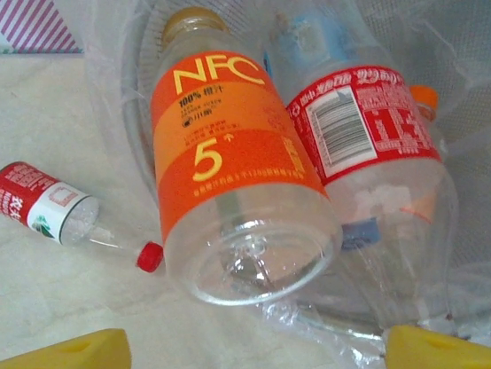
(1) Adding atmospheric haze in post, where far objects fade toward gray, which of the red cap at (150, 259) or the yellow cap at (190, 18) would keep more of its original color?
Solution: the yellow cap
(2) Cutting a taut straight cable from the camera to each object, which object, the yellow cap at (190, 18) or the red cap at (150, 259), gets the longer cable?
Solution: the red cap
